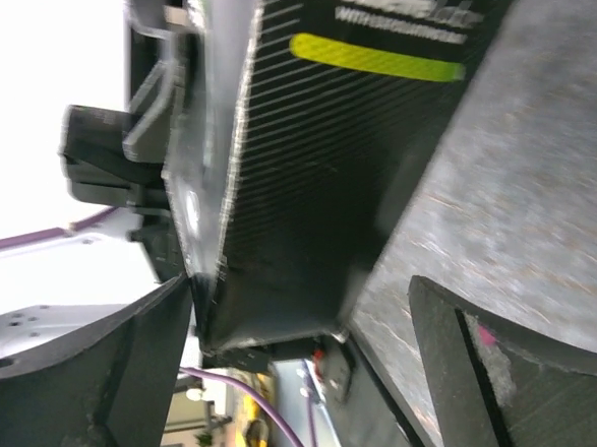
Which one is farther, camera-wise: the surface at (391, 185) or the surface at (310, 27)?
surface at (391, 185)

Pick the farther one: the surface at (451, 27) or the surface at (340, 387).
surface at (340, 387)

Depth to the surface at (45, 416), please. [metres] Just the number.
0.066

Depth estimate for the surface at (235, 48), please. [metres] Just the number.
0.083

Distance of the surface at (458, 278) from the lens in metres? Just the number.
0.250

